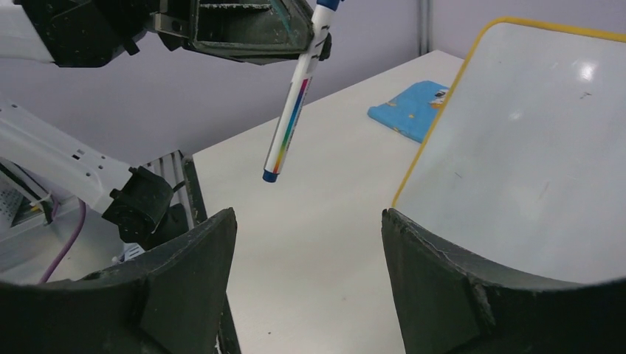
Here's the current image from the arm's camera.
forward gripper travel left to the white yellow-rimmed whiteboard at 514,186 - 0.114 metres.
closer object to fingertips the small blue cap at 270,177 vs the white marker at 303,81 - The small blue cap.
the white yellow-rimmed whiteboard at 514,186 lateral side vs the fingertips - Right.
